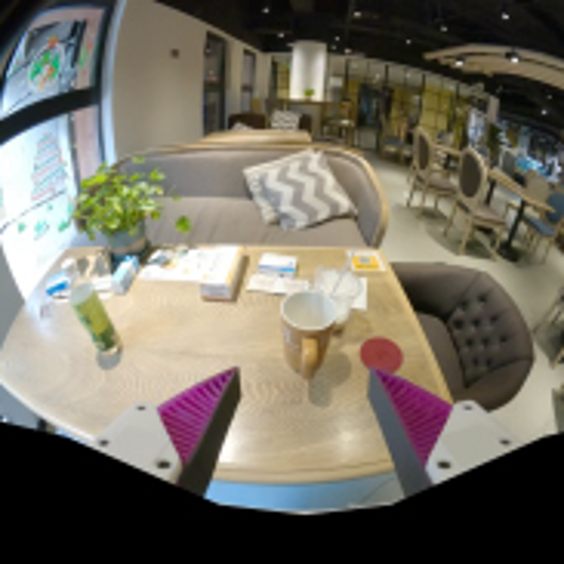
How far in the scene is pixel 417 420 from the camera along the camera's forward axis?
8.7 cm

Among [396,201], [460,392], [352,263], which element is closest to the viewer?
[460,392]

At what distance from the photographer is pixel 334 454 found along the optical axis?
348mm

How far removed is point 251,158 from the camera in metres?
1.491

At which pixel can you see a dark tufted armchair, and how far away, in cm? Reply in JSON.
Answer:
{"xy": [485, 328], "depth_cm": 70.4}

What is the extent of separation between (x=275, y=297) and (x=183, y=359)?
0.837 feet

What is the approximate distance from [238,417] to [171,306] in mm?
315

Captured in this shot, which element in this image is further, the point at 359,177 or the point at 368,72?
the point at 368,72

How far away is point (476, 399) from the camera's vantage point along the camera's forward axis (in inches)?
18.31

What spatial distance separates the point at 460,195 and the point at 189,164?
232.3 centimetres

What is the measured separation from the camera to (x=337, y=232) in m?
1.290

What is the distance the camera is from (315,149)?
4.767 feet

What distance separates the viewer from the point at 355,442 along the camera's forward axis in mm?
362

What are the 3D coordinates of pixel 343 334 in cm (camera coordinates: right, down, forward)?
(12.6, 11.0, 54.3)

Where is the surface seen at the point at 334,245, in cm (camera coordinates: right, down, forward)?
(24.0, -17.0, 122.0)

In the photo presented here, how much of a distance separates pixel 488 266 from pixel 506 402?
2.138 meters

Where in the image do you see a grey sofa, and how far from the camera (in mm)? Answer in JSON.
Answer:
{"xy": [214, 214], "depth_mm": 1422}

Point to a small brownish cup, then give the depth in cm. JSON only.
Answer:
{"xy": [306, 334], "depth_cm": 39.1}

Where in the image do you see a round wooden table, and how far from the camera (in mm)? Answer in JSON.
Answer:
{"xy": [146, 359], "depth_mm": 476}

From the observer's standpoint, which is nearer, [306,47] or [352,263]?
[352,263]

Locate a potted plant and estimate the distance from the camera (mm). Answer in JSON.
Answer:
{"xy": [115, 211], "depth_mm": 588}

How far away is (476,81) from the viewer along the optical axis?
3424 millimetres
